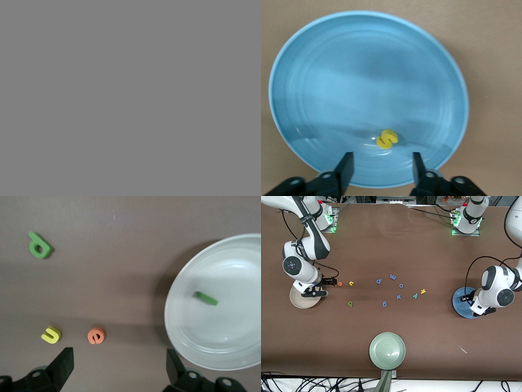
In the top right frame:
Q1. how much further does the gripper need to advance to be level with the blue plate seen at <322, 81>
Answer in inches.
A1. 0.3 in.

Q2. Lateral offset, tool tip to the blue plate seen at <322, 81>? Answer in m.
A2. Left 0.063 m.

